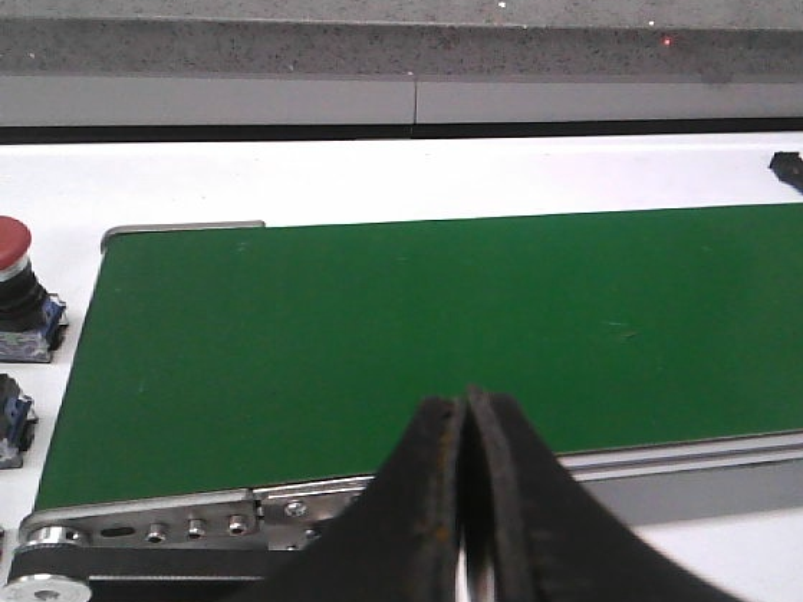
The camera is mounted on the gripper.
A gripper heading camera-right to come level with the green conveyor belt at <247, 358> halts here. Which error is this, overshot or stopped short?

overshot

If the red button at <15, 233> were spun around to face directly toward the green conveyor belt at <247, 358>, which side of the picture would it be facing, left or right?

right

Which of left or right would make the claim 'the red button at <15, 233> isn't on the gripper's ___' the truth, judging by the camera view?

right

